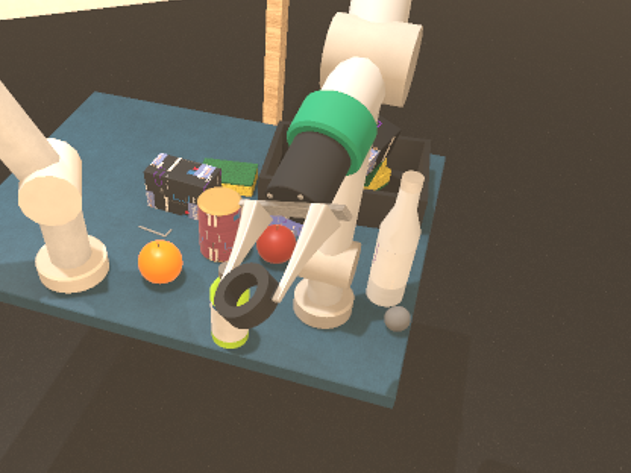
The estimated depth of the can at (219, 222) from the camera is 100.4cm.
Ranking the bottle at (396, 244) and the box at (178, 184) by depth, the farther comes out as the box.
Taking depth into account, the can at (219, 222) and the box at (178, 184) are 15.2cm apart.
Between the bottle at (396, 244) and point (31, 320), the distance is 132.6cm.
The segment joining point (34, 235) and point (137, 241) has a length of 18.8cm.
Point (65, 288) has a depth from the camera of 96.7cm.
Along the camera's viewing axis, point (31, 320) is 179.4cm out.
